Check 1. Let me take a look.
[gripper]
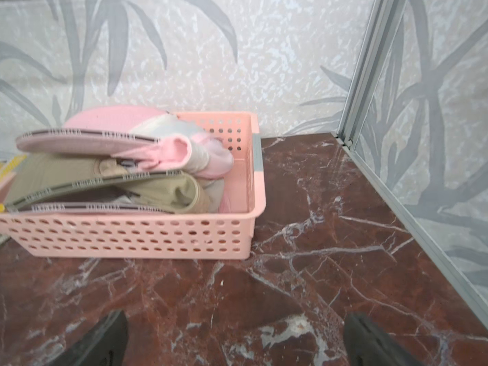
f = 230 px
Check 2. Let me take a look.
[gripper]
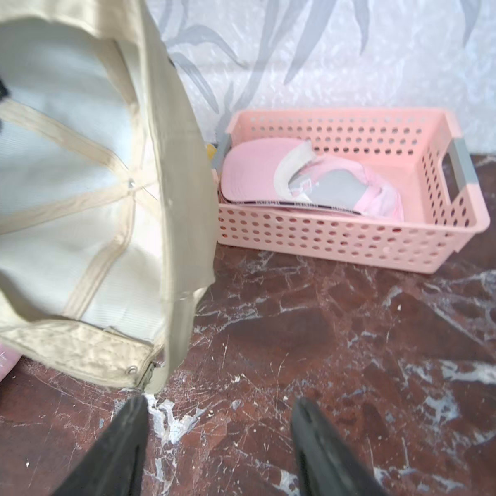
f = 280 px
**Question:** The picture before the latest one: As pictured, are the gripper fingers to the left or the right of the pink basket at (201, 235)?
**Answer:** Right.

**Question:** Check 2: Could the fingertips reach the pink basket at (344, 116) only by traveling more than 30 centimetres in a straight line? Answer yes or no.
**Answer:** Yes.

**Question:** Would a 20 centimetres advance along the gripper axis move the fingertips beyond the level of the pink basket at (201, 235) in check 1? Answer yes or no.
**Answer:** Yes.

